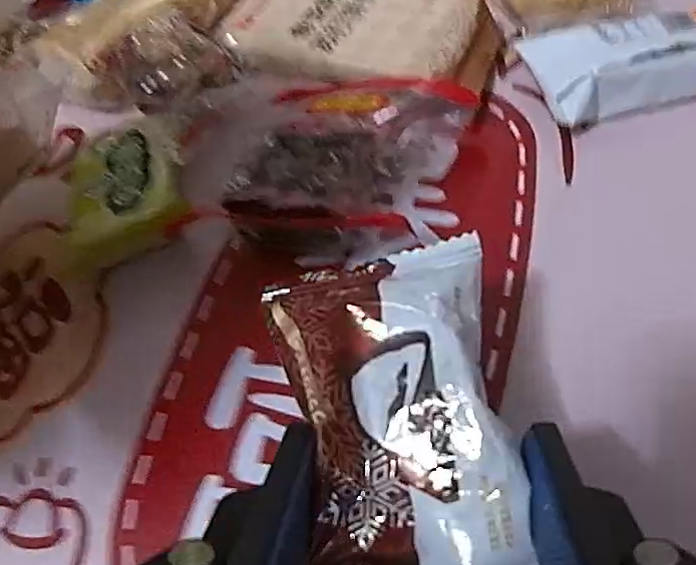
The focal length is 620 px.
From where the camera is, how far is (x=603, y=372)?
0.153 metres

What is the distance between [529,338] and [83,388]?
0.136 meters

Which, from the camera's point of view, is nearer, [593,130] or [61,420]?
[61,420]

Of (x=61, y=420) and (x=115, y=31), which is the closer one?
(x=61, y=420)

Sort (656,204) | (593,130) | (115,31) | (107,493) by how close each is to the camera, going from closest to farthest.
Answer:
(107,493) → (656,204) → (593,130) → (115,31)

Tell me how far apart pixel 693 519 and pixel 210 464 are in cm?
12.7

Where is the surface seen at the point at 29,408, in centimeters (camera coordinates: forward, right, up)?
(17.9, -10.5, -4.0)

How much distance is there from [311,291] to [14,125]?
0.122 metres

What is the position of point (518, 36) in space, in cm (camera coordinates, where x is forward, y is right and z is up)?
(24.1, 7.1, 10.6)

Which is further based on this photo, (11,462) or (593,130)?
(593,130)

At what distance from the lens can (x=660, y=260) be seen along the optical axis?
0.169m

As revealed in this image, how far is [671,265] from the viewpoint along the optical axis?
0.548 ft

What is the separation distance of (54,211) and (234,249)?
8.9cm

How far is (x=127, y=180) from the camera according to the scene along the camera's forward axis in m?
0.201

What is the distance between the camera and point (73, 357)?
18.7 cm

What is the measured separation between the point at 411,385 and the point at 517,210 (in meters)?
0.092

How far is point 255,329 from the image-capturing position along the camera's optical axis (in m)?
0.181

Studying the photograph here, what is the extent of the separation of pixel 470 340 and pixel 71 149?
20.4 centimetres

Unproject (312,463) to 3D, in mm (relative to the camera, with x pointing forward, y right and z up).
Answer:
(110, -7, -33)

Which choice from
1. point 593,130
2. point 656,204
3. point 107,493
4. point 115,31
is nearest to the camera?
point 107,493

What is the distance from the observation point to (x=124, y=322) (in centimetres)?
19.1

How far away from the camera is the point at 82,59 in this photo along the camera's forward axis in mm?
234

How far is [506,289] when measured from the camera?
173 millimetres
